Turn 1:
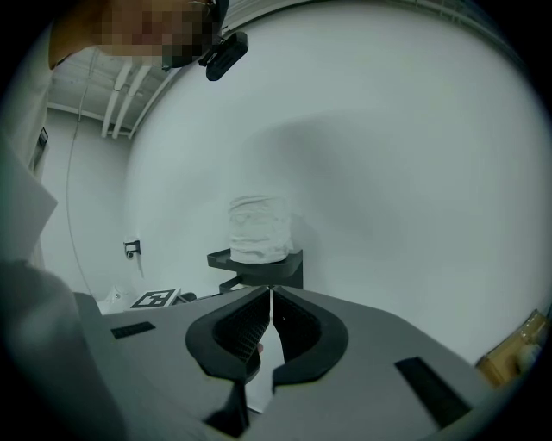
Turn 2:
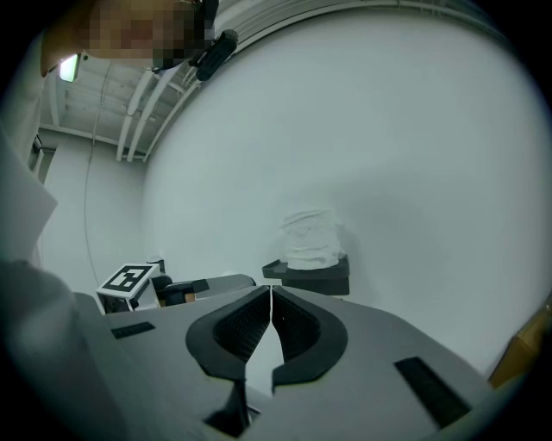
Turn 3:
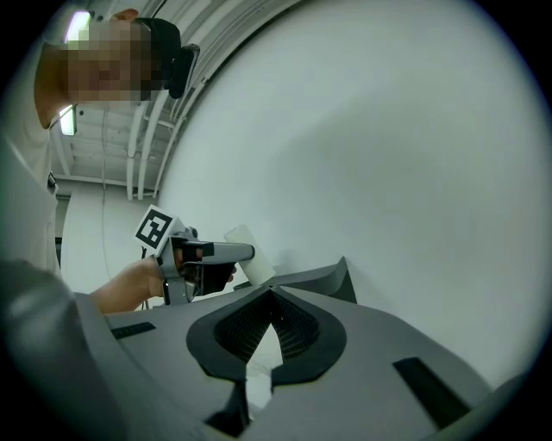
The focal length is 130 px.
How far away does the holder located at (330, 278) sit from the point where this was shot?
120 millimetres

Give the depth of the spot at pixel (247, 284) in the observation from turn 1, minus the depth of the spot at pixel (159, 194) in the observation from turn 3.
-1122 millimetres

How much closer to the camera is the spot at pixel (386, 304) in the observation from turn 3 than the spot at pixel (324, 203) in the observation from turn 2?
149 millimetres

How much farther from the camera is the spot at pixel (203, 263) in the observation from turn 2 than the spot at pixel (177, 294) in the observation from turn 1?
338 millimetres

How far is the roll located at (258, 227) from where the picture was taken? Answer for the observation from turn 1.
180 millimetres

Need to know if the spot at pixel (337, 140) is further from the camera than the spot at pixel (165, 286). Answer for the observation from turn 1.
no

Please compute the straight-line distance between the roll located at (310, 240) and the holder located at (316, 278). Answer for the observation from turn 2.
65 millimetres

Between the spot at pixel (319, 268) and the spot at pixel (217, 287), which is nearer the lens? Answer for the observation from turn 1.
the spot at pixel (319, 268)

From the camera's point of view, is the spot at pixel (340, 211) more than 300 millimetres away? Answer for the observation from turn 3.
no

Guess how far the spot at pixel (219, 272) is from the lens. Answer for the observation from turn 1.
330 millimetres

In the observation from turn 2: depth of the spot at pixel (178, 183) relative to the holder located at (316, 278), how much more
443 millimetres

